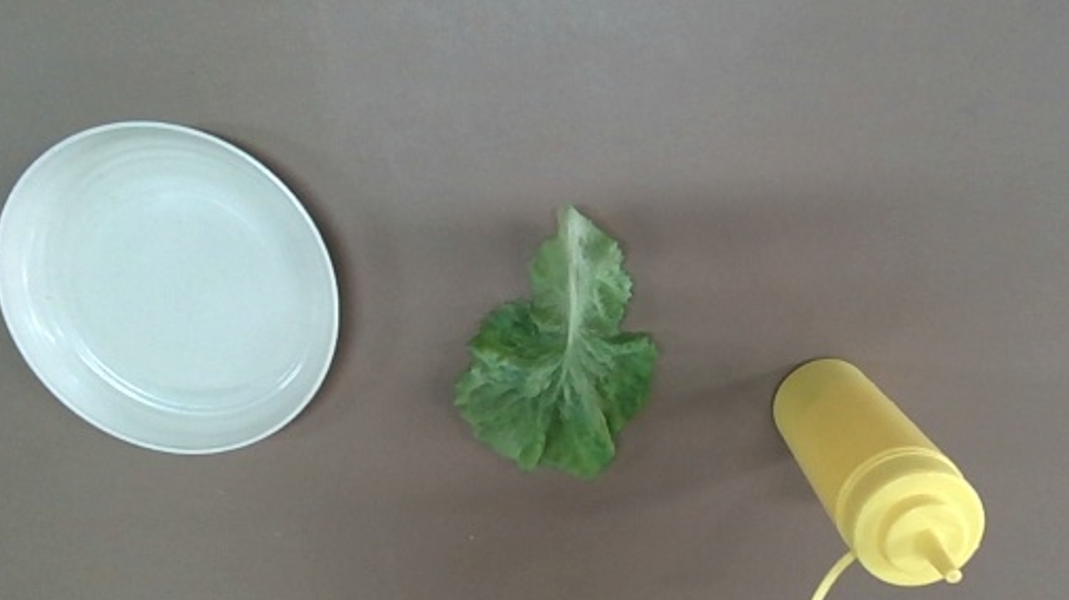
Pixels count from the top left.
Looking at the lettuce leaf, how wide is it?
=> about 0.108 m
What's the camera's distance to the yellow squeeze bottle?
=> about 0.366 m
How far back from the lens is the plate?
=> about 0.492 m
